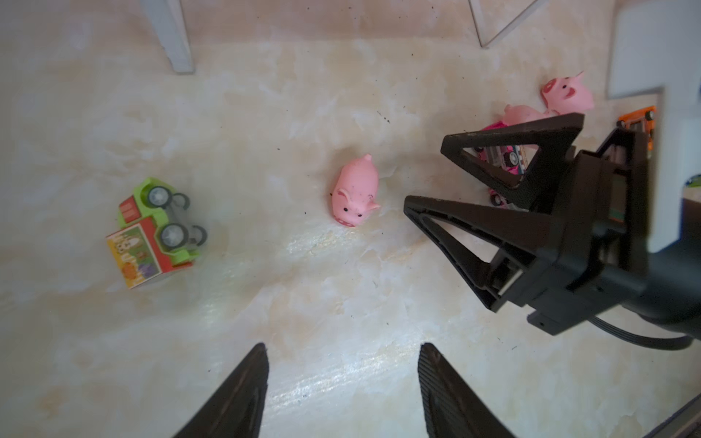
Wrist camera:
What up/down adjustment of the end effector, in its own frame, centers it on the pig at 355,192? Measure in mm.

For the arm to point straight at the pig at 355,192, its up/down shift in the gripper's own frame is 23 millimeters up.

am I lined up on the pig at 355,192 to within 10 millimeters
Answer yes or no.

No.

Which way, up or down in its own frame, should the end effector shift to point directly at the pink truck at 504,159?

To aim directly at the pink truck at 504,159, the end effector must shift, in its own frame, up.

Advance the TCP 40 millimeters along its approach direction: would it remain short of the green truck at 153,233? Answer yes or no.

Yes.

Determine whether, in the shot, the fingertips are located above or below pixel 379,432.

The fingertips appear above pixel 379,432 in the shot.

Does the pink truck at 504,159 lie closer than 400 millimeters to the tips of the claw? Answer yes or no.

Yes.

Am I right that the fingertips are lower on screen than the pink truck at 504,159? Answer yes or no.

Yes.

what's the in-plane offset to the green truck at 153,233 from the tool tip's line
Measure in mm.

The move is 103 millimeters left and 20 millimeters up.

